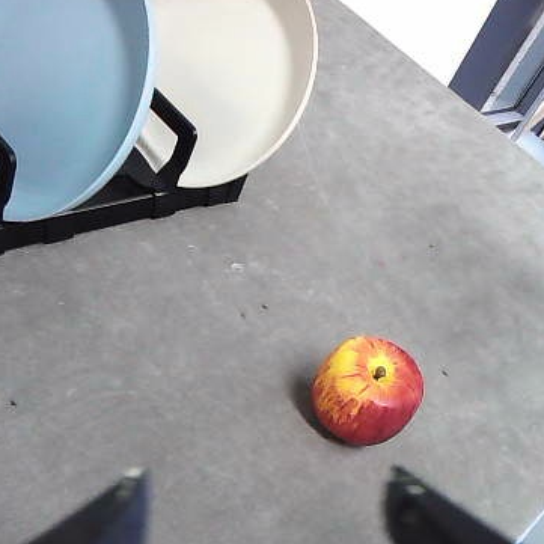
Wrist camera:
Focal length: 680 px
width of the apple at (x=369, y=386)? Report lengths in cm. Something like 7.4 cm.
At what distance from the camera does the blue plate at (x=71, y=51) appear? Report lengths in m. 0.472 m from the camera.
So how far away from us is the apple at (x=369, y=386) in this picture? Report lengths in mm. About 443 mm.
